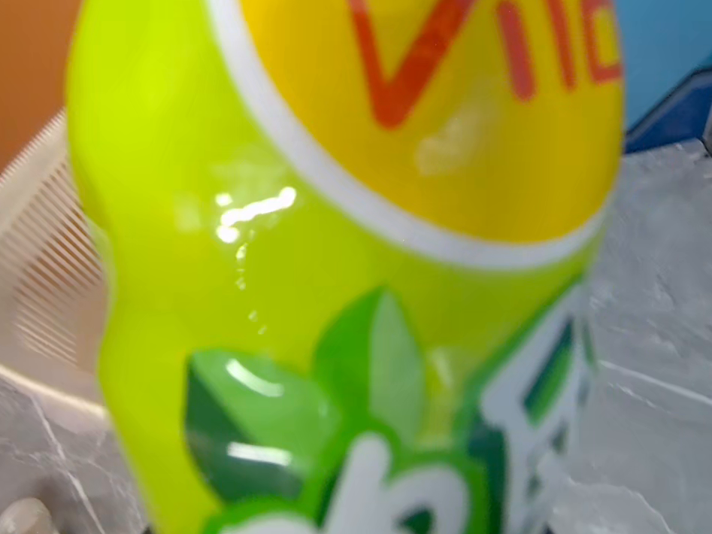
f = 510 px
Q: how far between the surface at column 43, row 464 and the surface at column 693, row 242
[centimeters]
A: Around 69.4cm
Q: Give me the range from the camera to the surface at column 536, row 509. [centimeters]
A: Around 6.7cm
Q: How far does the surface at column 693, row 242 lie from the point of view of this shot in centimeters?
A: Around 49.8cm
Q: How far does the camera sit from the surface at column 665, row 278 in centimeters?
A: Around 48.9cm
